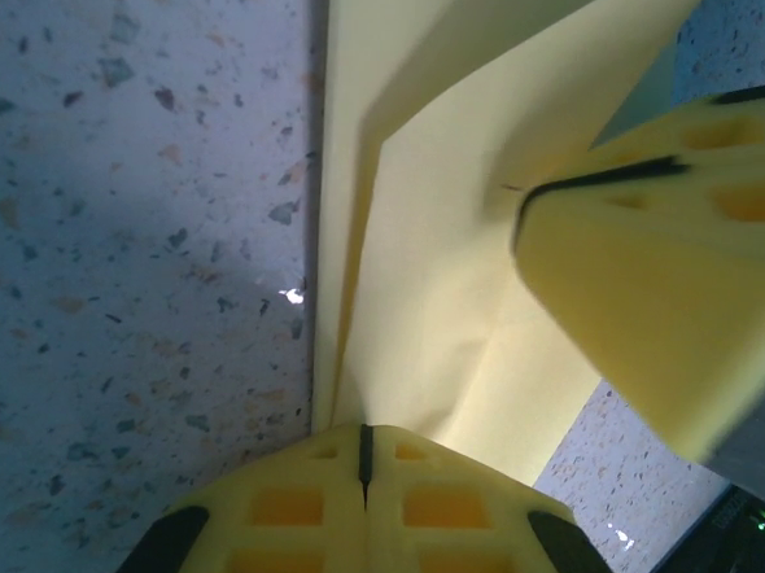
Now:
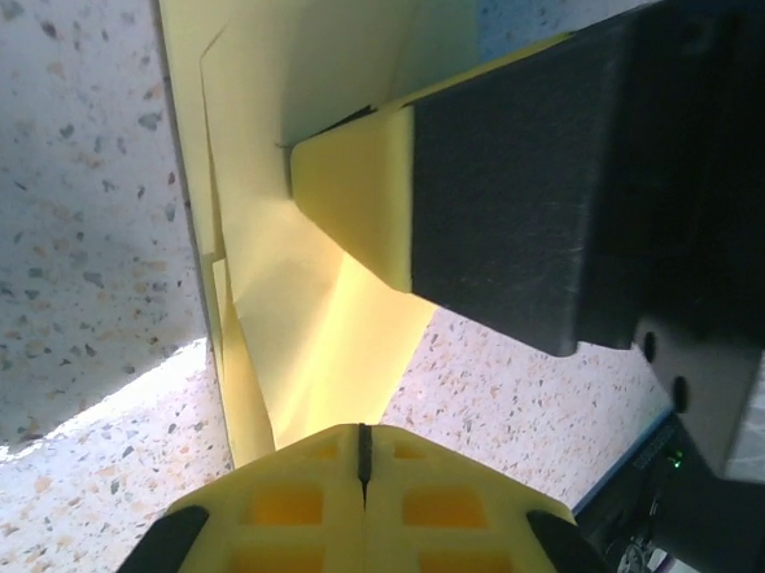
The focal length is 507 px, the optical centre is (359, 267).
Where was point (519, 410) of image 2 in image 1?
[620, 486]
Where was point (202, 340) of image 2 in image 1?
hidden
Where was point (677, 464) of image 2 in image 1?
[761, 526]
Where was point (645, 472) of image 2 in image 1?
[725, 533]
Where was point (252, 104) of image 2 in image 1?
[408, 178]
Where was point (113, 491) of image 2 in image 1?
out of view
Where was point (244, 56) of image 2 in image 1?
[407, 115]
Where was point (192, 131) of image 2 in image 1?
[333, 221]
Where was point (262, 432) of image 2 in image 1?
hidden
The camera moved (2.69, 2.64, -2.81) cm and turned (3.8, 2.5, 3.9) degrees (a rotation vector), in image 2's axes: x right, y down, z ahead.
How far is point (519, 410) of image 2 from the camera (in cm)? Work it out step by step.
Same point in image 1: (620, 486)
Lens distortion: small
Corrected for the turn = (620, 486) rotated by (-3.8, -2.5, -3.9) degrees = (615, 504)
Disparity in x = 615 - 519 = 96 px
Pixels from centre = 615 - 359 = 256 px
Depth = (focal length · move right - pixels from centre · move ahead) / disparity = (507 · 2.69 - 256 · (-2.81)) / 96 = (1363.83 - (-719.36)) / 96 = 2083.19 / 96 = 21.7 cm
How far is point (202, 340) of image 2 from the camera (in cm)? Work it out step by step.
Same point in image 1: hidden, so can't triangulate
Estimated depth ≈ 11.5 cm
